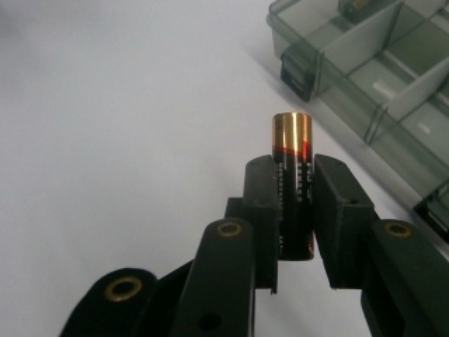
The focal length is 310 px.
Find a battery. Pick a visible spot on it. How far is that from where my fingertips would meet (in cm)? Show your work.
Where the fingertips would meet: at (288, 186), depth ~ 11.2 cm
Battery: at (292, 138), depth ~ 10.6 cm
Forward = object depth - fingertip depth = 10.6 - 11.2 = -0.6 cm
Right of the fingertips ~ 0.1 cm
Down from the fingertips ~ -1.7 cm
Straight-line distance = sqrt(forward**2 + right**2 + down**2) = sqrt((-0.6)**2 + 0.1**2 + (-1.7)**2) = 1.8 cm
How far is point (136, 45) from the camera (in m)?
0.243
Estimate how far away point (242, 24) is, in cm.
24.1
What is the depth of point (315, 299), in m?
0.160
